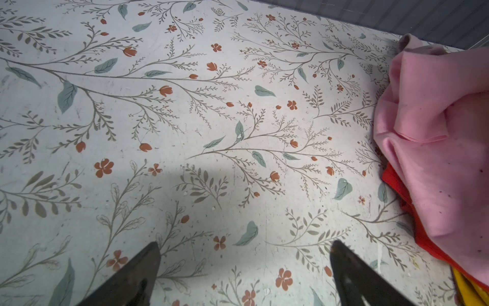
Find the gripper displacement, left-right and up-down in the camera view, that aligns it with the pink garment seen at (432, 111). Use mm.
243 mm to the right, 34 mm up.

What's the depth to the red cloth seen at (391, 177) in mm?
221 mm.

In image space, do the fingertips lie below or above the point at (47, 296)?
Above.

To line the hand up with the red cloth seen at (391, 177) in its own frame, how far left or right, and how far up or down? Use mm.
191 mm to the right, 38 mm down.

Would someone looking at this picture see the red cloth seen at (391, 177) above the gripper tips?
Yes.

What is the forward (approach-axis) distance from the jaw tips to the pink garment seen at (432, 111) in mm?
155 mm.

